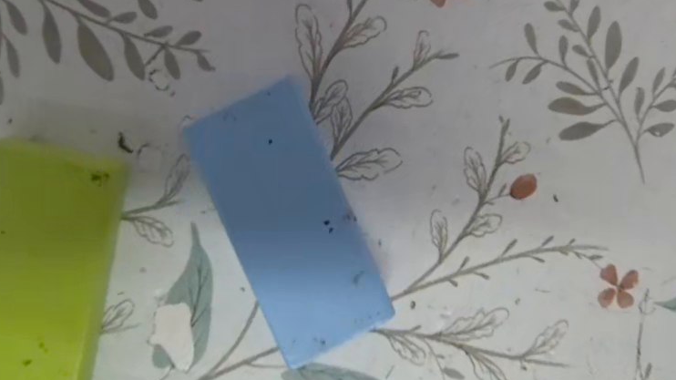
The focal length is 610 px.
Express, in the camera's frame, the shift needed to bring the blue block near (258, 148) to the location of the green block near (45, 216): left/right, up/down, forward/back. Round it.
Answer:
0.05 meters to the left / 0.01 meters down / 0.00 meters back
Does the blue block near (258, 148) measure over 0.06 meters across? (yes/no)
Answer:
no
